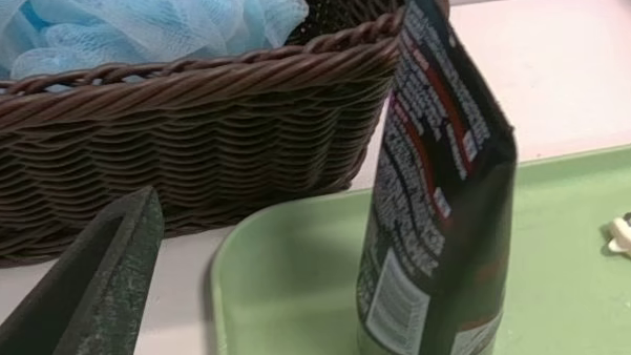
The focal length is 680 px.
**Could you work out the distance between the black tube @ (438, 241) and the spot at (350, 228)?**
124 millimetres

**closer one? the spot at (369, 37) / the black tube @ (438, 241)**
The black tube @ (438, 241)

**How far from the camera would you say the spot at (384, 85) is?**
231 millimetres

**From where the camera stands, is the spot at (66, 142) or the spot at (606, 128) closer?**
The spot at (66, 142)

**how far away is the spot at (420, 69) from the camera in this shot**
176 millimetres

